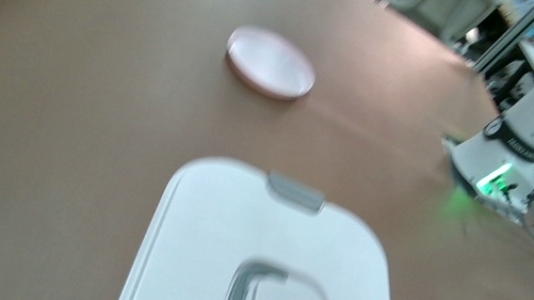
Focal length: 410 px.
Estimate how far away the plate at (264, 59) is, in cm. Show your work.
True size ~ 18.5 cm
Opposite edges: (229, 39), (311, 88)
Size in the image = sqrt((311 - 229)**2 + (88 - 39)**2) = 96 px
Depth = focal length * true size / size in the image = 410 * 18.5 / 96 = 79.0 cm
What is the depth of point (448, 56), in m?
1.444
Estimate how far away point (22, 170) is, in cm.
47.6
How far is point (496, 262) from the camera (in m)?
0.829
